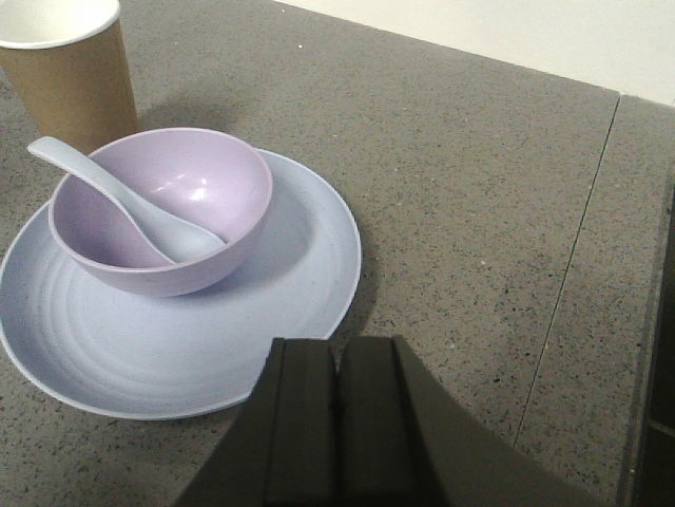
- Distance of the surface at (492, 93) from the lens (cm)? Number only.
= 54.5
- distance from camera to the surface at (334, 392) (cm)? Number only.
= 9.5
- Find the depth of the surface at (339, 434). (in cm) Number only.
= 8.5
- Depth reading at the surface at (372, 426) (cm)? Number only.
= 8.8
